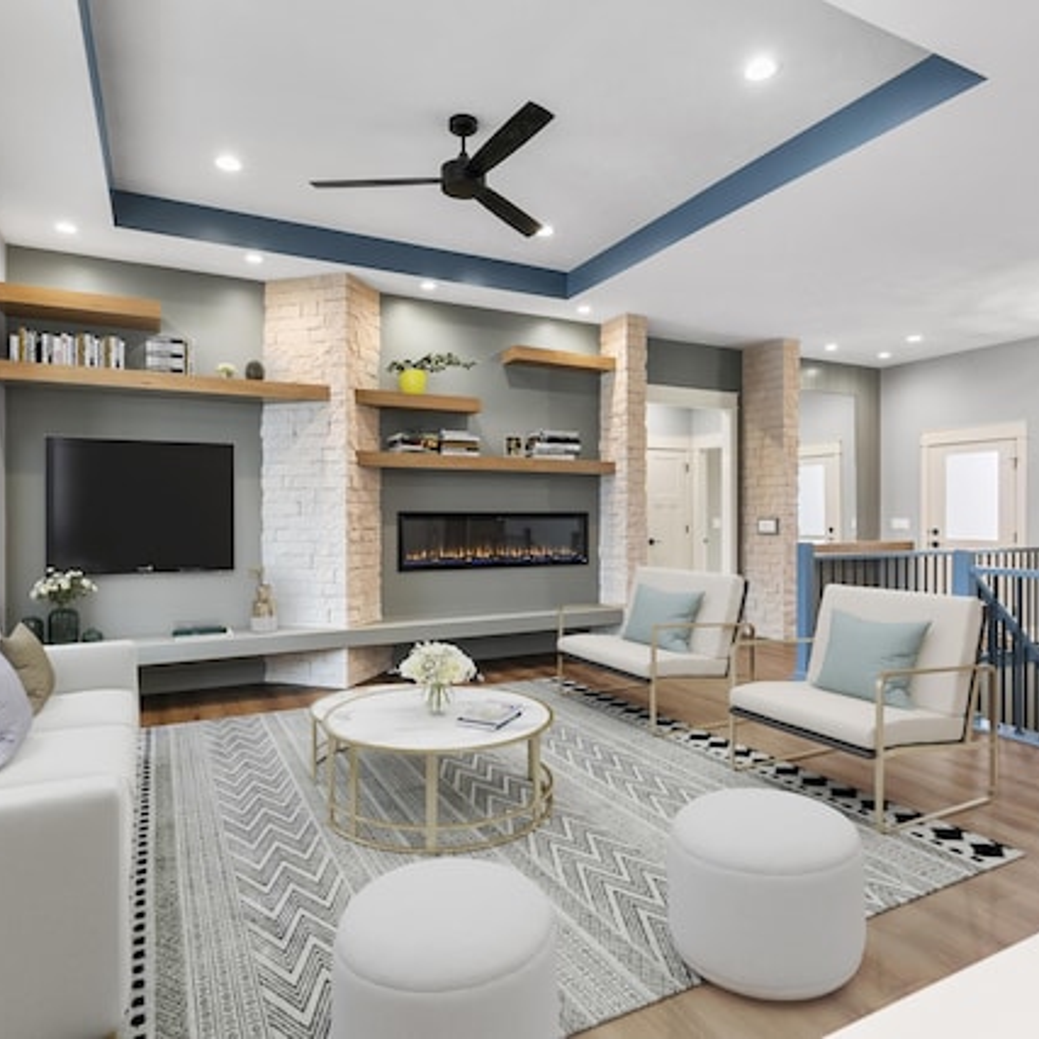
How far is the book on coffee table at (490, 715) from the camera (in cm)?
303.9
